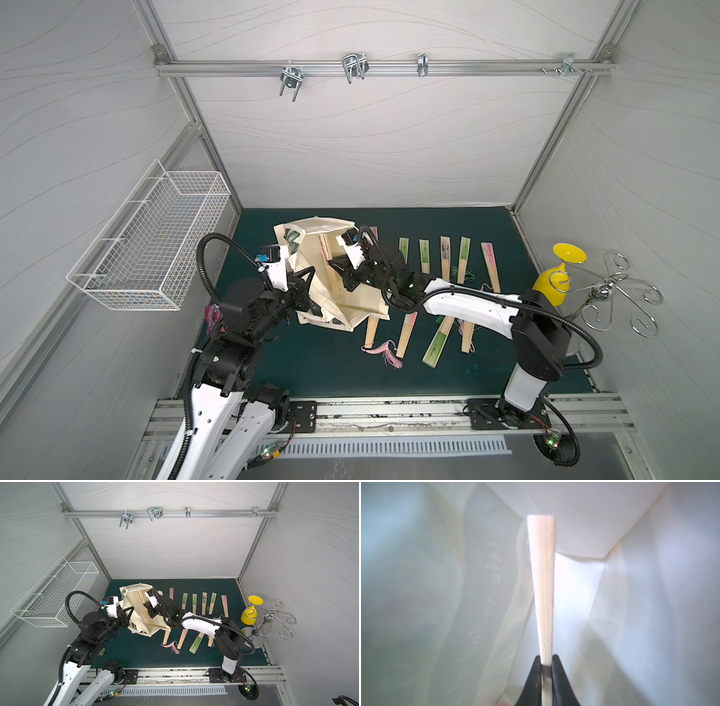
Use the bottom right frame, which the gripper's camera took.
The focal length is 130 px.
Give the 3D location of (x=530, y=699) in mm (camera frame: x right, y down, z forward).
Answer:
(-5, 49, 62)

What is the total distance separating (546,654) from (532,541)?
0.213 feet

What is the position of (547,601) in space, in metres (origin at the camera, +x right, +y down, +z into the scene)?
(0.004, 0.004, 0.069)

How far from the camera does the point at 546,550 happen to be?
0.059 m

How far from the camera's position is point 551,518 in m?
0.055

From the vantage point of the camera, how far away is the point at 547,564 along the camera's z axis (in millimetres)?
62

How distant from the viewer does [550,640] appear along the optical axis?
0.262 ft

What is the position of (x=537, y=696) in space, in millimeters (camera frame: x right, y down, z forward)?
(-2, 52, 67)

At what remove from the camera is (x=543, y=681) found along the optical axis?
70 millimetres

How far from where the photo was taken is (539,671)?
0.256 feet

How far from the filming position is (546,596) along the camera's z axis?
6.8 cm

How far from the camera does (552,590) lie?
68 mm

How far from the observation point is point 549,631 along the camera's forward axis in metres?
0.077
